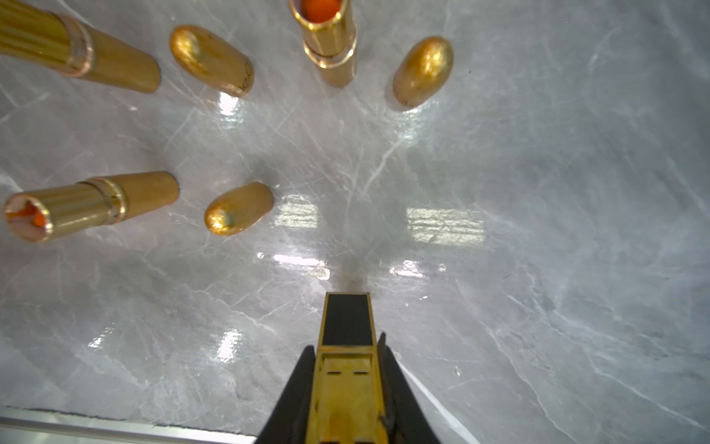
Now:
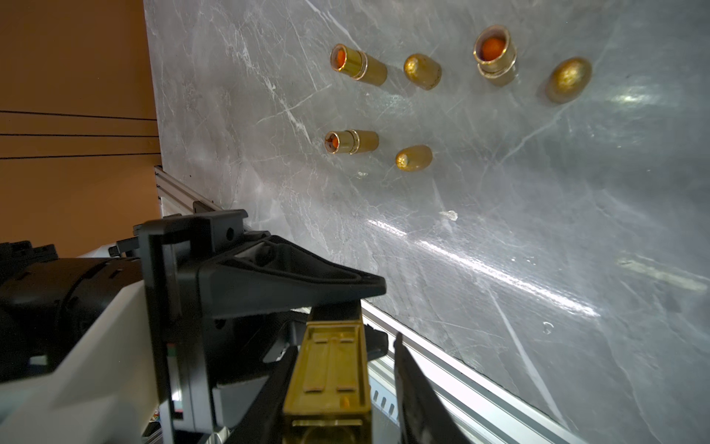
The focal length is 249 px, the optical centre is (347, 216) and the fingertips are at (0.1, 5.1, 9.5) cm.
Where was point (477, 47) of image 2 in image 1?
[296, 4]
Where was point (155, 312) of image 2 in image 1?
out of view
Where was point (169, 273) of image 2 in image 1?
out of view
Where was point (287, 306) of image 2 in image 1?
out of view
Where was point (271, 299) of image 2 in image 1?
out of view
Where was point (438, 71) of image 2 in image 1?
[246, 65]
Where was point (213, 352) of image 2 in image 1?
out of view
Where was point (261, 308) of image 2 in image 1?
out of view
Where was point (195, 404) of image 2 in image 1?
out of view
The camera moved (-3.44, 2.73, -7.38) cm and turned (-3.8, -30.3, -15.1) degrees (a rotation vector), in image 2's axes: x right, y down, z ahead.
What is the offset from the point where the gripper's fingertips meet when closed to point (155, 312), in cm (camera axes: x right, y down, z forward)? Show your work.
Match in image 1: out of view, so can't triangulate
Estimated depth ≈ 10.5 cm
Right of the camera ≈ -8.1 cm
Down from the camera ≈ 3.8 cm
From the fingertips = (right, down, depth) - fingertips = (-8.1, 3.8, 10.5) - (0.1, 5.1, 9.5) = (-8.2, -1.3, 1.0) cm
If I closed now, would that point be between the fingertips? no
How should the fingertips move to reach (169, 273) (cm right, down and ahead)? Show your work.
Match in image 1: out of view, so can't triangulate
Estimated depth ≈ 10.8 cm
Right of the camera ≈ -7.7 cm
Down from the camera ≈ 2.3 cm
From the fingertips = (right, down, depth) - fingertips = (-7.7, 2.3, 10.8) - (0.1, 5.1, 9.5) = (-7.8, -2.8, 1.3) cm
If I closed now, would that point be between the fingertips? no
